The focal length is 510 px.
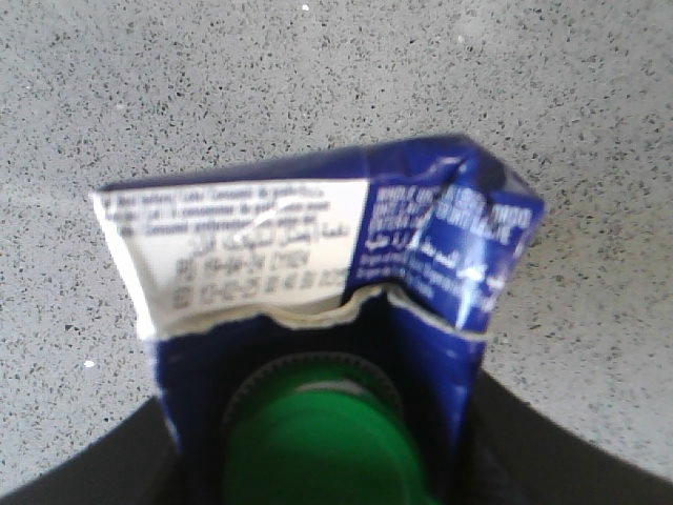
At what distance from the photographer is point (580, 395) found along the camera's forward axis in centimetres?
26.9

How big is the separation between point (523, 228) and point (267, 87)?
0.242 m

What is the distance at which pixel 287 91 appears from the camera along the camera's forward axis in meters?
0.290

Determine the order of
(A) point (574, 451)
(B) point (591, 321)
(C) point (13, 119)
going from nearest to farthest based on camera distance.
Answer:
(A) point (574, 451), (B) point (591, 321), (C) point (13, 119)

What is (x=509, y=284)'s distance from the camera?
0.905ft

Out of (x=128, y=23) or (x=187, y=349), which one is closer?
(x=187, y=349)

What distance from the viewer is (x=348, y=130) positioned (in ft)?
0.942

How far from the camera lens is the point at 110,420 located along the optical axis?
281 mm

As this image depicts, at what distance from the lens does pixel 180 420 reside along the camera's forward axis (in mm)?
77

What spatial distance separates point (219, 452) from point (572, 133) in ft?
0.854

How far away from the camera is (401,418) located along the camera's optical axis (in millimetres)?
88

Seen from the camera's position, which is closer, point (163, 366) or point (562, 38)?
point (163, 366)

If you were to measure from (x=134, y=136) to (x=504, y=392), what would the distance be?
0.264 m

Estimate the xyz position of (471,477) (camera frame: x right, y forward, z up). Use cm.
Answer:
(2.0, 7.7, -3.7)

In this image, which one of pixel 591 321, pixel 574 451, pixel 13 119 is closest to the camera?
pixel 574 451

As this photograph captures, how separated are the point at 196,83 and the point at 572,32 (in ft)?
0.688

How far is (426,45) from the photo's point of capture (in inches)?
11.33

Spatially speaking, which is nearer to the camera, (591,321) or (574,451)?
(574,451)

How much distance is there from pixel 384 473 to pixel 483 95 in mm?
246

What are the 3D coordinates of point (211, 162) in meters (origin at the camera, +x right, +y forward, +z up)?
(-0.070, 0.289, 0.037)

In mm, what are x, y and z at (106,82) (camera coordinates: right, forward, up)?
(-131, 296, 83)

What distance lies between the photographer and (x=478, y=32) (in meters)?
0.287

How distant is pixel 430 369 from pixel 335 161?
0.036 metres
